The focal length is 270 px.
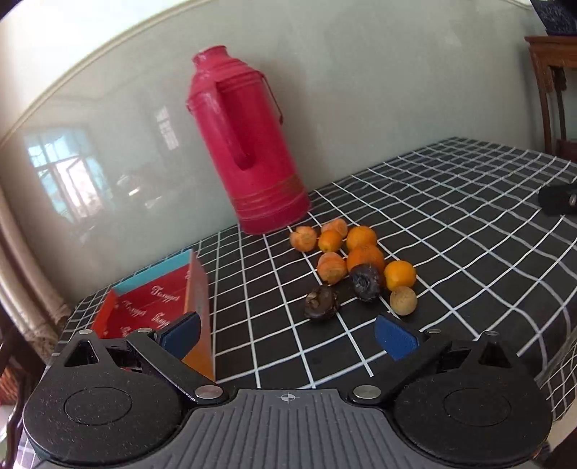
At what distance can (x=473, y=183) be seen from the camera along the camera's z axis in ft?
1.192

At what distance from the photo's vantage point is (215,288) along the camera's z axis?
38.7 centimetres

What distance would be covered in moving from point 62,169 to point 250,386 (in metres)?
0.651

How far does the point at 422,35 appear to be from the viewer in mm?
492

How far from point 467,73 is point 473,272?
74.3 centimetres

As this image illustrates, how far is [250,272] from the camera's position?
39.1 cm

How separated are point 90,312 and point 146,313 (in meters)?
0.242

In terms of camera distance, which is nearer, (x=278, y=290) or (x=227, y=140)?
(x=278, y=290)

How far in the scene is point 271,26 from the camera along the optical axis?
17.47 inches

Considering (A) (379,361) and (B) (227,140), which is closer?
(A) (379,361)

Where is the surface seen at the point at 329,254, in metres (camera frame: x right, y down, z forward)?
(0.047, 0.006, 0.302)

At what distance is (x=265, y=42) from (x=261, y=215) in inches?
15.34

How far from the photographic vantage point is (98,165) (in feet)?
1.598

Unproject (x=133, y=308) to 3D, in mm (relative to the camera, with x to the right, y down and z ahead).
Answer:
(-265, 102, 400)

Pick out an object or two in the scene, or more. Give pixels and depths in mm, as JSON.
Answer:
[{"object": "bench", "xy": [451, 224], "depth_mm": 306}, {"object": "loose fruits", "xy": [355, 262], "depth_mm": 270}]

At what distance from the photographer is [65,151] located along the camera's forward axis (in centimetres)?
44.9

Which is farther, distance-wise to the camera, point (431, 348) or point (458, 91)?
point (458, 91)

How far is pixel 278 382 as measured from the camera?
0.213 meters
